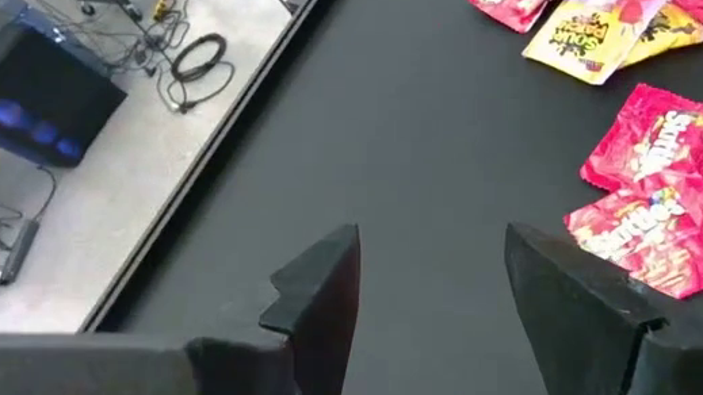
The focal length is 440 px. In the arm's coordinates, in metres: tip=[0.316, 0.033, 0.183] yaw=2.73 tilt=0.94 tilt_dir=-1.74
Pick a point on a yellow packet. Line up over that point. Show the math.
Yellow packet: at (676, 31)
Going straight down, the gripper lands at: (510, 361)
Gap right in the image ≈ 0.149 m
Gap up in the image ≈ 0.210 m
Image right, in the arm's axes = (cos(yaw), sin(yaw)) = (cos(2.73), sin(2.73)) = (-0.916, 0.400)
Image up, in the arm's axes = (-sin(yaw), cos(yaw)) = (-0.400, -0.916)
Move = gap right · image right + gap up · image up = 0.149 · (-0.916, 0.400) + 0.210 · (-0.400, -0.916) = (-0.220, -0.133) m
Goal = tip + move = (0.316, 0.033) + (-0.220, -0.133) = (0.096, -0.100) m
Length of the move = √((-0.220)² + (-0.133)²) = 0.257 m
Lined up before moving (within 0.02 m)? 0.257 ≥ 0.02, so no
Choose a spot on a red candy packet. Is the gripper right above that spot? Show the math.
Red candy packet: at (661, 227)
Going straight down, the gripper lands at: (510, 361)
Gap right in the image ≈ 0.099 m
Gap up in the image ≈ 0.066 m
Image right, in the arm's axes = (cos(yaw), sin(yaw)) = (cos(2.73), sin(2.73)) = (-0.916, 0.400)
Image up, in the arm's axes = (-sin(yaw), cos(yaw)) = (-0.400, -0.916)
Move = gap right · image right + gap up · image up = 0.099 · (-0.916, 0.400) + 0.066 · (-0.400, -0.916) = (-0.117, -0.021) m
Goal = tip + move = (0.316, 0.033) + (-0.117, -0.021) = (0.199, 0.012) m
Length of the move = √((-0.117)² + (-0.021)²) = 0.119 m
Lined up (within 0.02 m)? 0.119 ≥ 0.02, so no
